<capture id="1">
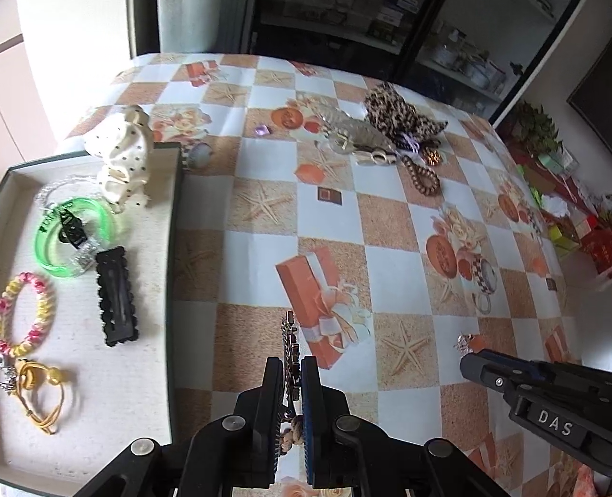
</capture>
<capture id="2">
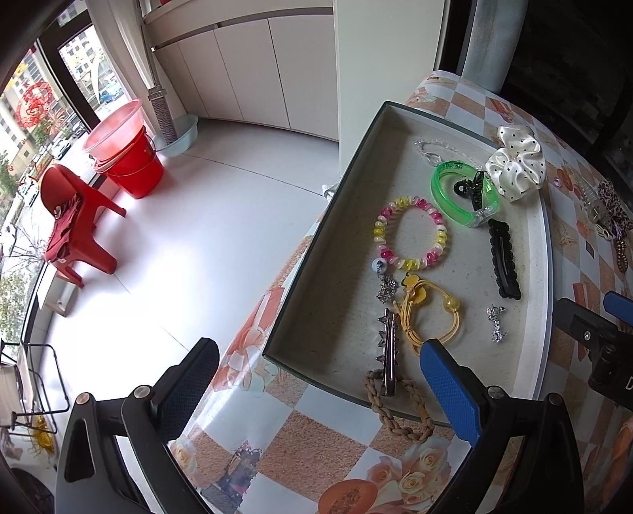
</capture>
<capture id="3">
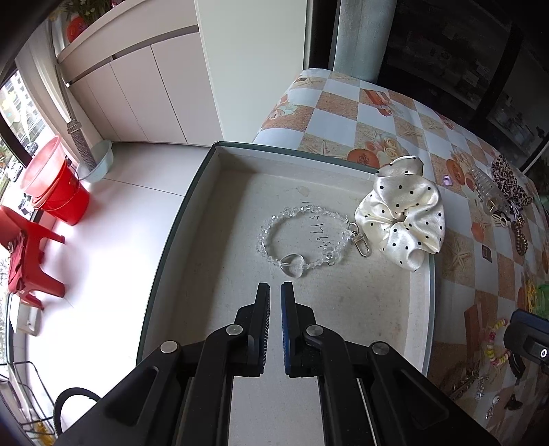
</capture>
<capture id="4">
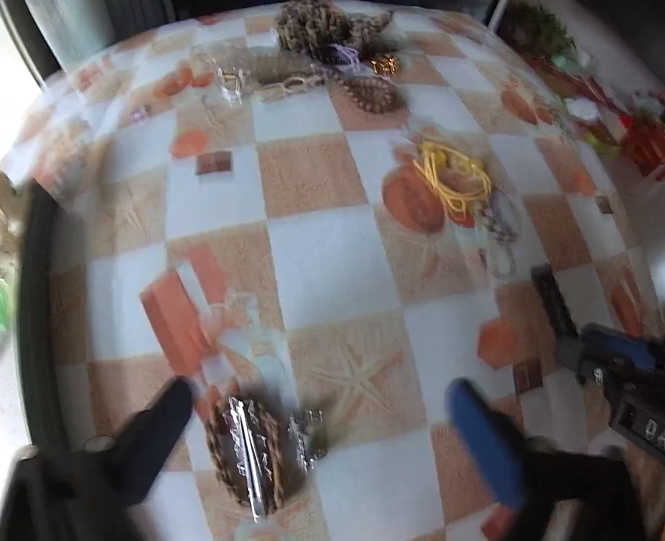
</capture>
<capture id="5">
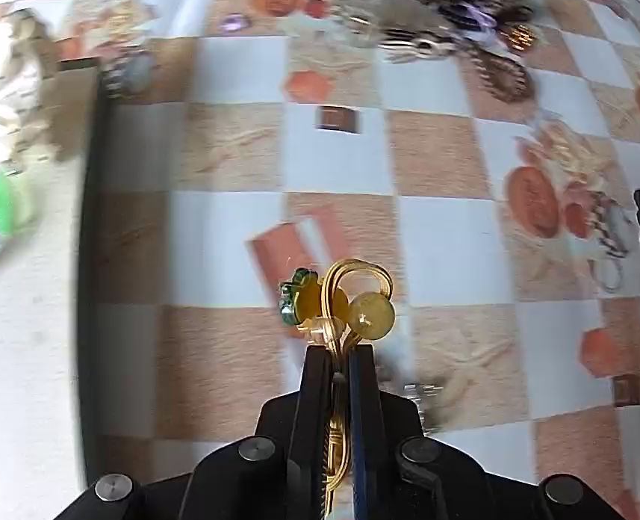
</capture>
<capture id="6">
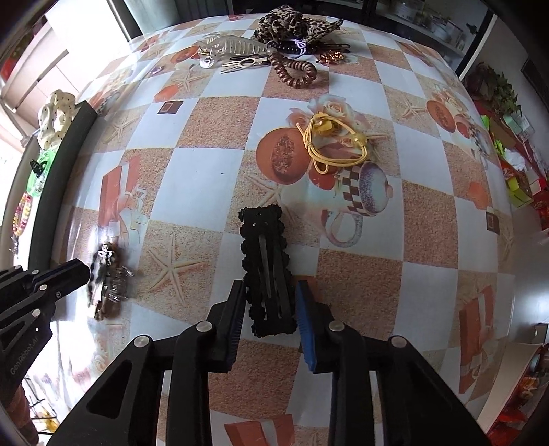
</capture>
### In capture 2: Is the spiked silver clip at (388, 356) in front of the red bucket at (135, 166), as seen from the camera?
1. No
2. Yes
2

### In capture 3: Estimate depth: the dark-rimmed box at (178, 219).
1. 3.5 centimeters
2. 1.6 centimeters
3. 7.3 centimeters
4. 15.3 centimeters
4

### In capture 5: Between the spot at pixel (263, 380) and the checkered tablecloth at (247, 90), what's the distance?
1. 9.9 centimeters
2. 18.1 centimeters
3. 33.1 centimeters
2

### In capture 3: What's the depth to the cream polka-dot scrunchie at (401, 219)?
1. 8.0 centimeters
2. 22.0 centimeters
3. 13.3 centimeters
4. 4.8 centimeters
3

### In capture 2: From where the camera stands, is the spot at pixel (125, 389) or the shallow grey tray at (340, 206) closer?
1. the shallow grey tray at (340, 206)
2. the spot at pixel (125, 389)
1

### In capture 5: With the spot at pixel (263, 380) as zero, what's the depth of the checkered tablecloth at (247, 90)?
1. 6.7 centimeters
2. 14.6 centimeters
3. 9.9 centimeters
1

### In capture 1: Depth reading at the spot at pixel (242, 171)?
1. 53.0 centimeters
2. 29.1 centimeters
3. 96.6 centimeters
2

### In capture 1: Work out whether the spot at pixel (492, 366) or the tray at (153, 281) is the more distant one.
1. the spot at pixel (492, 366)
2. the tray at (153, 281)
2

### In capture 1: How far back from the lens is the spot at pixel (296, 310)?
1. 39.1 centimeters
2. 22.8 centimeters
2

